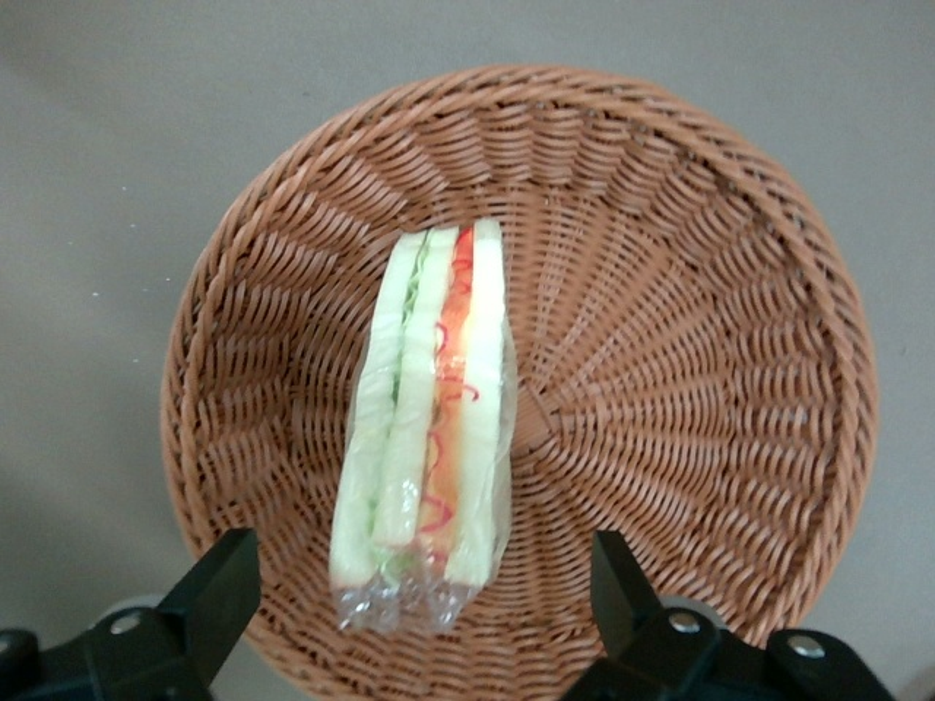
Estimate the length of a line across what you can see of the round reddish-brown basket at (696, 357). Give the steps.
Actual span ~ 28.7 cm
Edge pixels: (168, 475), (855, 290)
Span in pixels = sqrt((855 - 168)**2 + (475 - 290)**2) = 711 px
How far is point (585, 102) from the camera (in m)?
0.211
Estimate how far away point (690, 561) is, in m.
0.277
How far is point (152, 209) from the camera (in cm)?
26.7
